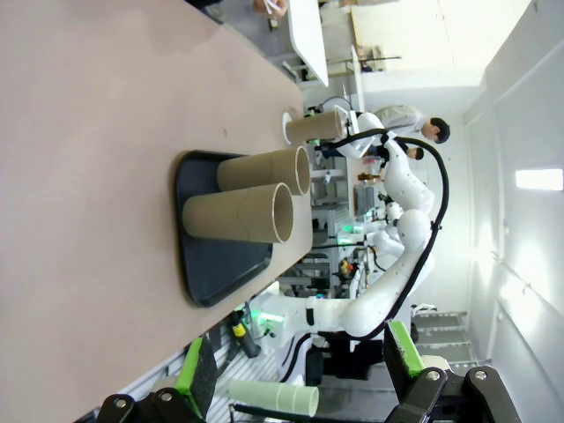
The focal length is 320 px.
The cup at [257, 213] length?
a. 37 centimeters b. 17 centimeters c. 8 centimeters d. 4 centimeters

b

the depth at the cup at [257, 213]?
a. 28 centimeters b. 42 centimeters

b

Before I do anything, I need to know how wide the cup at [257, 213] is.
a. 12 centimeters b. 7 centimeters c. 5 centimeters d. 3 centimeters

b

